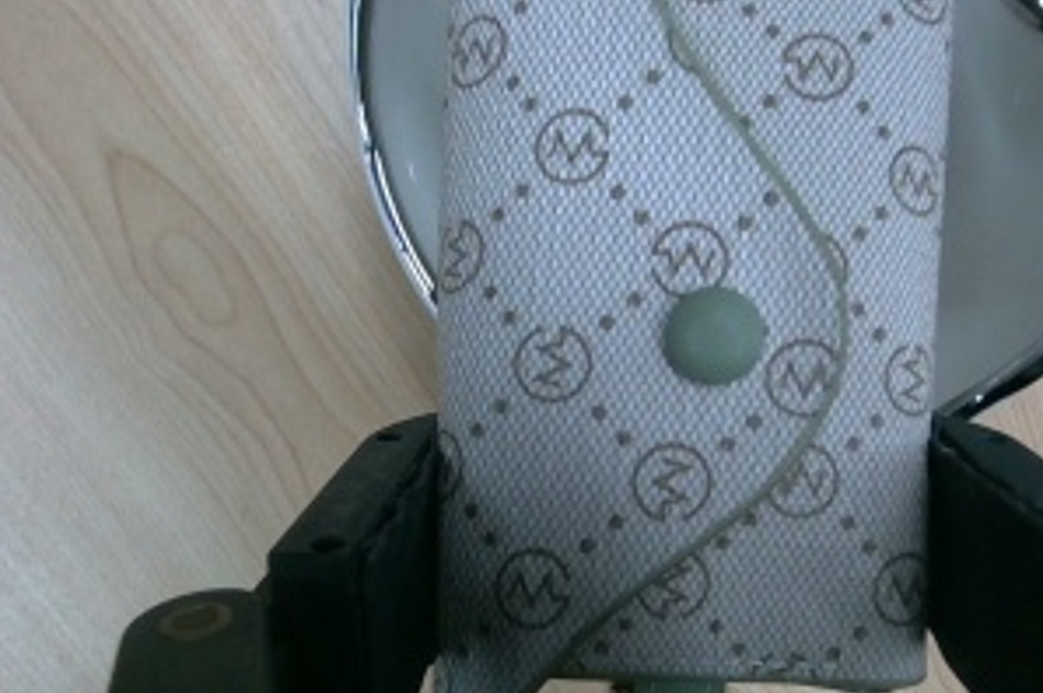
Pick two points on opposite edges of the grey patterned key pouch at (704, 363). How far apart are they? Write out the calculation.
Actual size ~ 4.9 cm
Edges: (443, 355), (930, 370)
Size in pixels = sqrt((930 - 443)**2 + (370 - 355)**2) = 487 px
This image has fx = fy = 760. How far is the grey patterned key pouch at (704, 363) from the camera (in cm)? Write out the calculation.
Depth = focal length * actual size / size in pixels = 760 * 4.9 / 487 = 7.6 cm
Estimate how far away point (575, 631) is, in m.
0.075
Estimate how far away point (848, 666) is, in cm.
7.6
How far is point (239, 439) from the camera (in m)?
0.191
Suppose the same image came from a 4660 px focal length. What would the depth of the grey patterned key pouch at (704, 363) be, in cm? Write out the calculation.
Depth = focal length * actual size / size in pixels = 4660 * 4.9 / 487 = 46.9 cm
